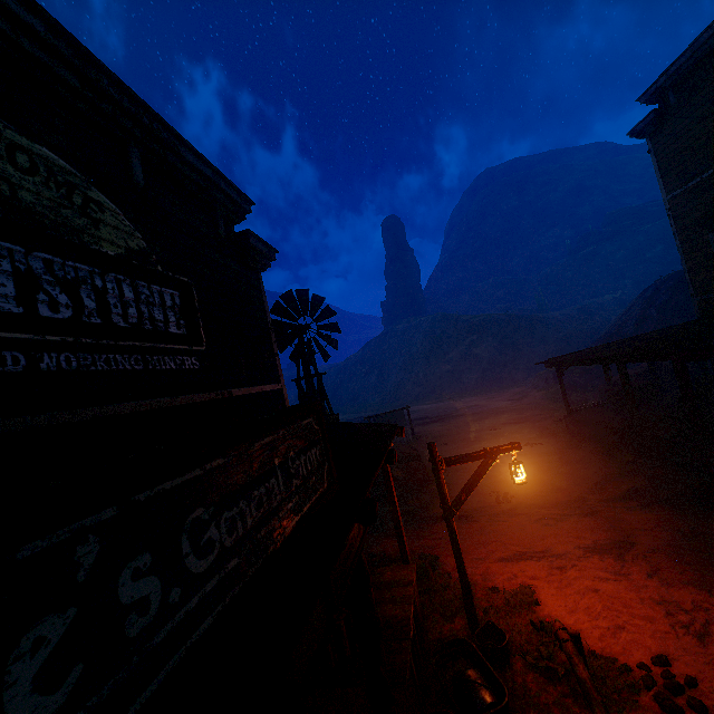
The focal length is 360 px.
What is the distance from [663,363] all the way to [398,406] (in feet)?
104

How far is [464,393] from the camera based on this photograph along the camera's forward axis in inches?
1779

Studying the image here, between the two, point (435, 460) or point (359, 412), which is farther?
point (359, 412)

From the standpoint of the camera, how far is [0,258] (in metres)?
2.91

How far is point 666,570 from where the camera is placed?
6809 mm

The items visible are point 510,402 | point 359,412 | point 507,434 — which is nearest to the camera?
point 507,434

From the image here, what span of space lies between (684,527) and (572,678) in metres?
5.27

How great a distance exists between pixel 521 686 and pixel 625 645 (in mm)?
1821

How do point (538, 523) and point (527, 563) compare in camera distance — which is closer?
point (527, 563)

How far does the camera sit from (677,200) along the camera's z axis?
13273 millimetres

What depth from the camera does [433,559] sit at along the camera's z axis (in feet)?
28.0

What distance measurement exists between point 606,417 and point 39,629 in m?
18.3

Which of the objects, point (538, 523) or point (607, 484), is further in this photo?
point (607, 484)

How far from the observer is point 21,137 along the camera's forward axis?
3.32 metres

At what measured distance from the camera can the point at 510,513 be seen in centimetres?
1053

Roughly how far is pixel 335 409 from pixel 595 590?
5982 centimetres

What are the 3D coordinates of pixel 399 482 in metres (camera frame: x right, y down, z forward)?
(1.68, 4.91, 13.96)

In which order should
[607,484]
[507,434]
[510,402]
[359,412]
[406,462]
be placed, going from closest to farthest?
[607,484], [406,462], [507,434], [510,402], [359,412]

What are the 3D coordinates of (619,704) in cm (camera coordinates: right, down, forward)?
(339, 448, 460)

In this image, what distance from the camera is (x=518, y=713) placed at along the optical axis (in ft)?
15.5

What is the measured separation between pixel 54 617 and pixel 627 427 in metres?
16.2

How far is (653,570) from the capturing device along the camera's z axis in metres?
6.90

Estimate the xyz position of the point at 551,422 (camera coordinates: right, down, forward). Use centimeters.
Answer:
(1119, 375, 2052)
